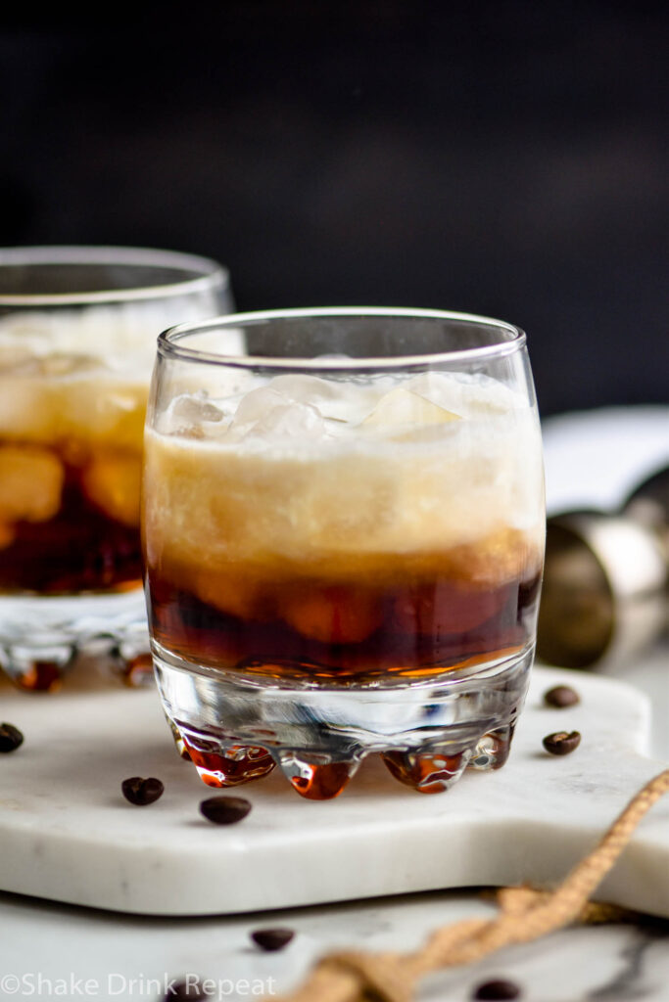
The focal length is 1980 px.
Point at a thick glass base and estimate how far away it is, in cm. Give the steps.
Location: (342, 723)
Endpoints: (170, 723), (513, 723)
Apparent size = 513 − 170 = 343 px
Physical size ≈ 6.9 cm
Depth = focal length × physical size ÷ apparent size = 1980 × 6.9 ÷ 343 = 39.8 cm
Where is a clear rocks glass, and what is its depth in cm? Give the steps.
Location: (344, 541)
Endpoints: (336, 794), (348, 308)
Apparent size = √((348 − 336)² + (794 − 308)²) = 486 px
Physical size ≈ 9.6 cm
Depth = focal length × physical size ÷ apparent size = 1980 × 9.6 ÷ 486 = 39.1 cm
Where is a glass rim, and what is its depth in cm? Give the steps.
Location: (335, 364)
Endpoints: (158, 342), (525, 337)
Apparent size = √((525 − 158)² + (342 − 337)²) = 367 px
Physical size ≈ 7.3 cm
Depth = focal length × physical size ÷ apparent size = 1980 × 7.3 ÷ 367 = 39.4 cm
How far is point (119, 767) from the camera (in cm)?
42.3
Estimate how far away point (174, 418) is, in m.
0.401
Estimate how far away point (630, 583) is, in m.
0.512
